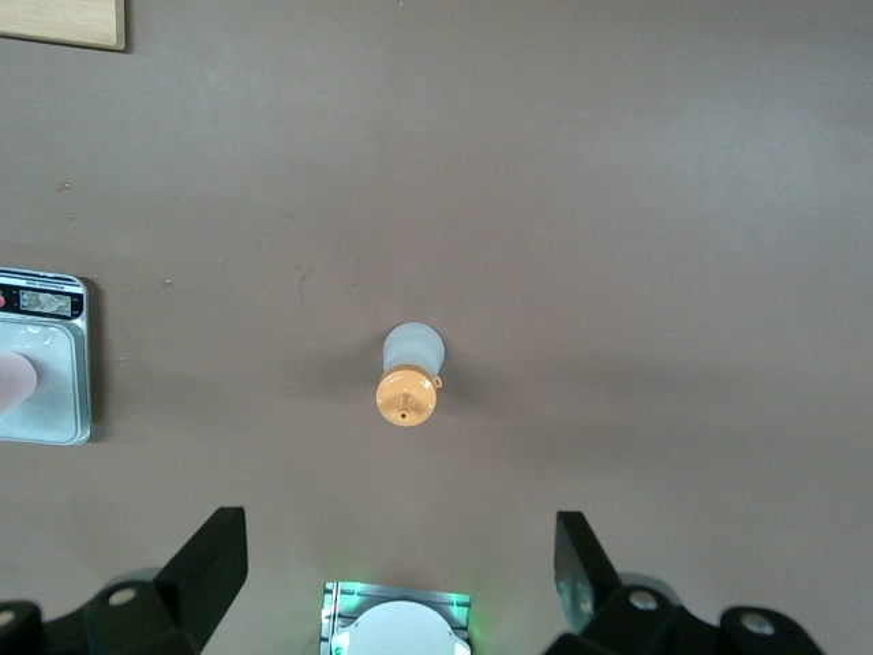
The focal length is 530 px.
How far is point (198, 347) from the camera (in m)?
0.618
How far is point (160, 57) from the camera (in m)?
0.544
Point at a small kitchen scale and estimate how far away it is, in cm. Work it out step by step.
Position in the image: (44, 306)
Endpoints: (45, 273), (45, 442)
Size in the image = 442 - 273 = 169 px
Real size ≈ 19.6 cm
Depth = focal length * real size / size in the image = 530 * 19.6 / 169 = 61.5 cm
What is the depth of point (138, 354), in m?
0.620
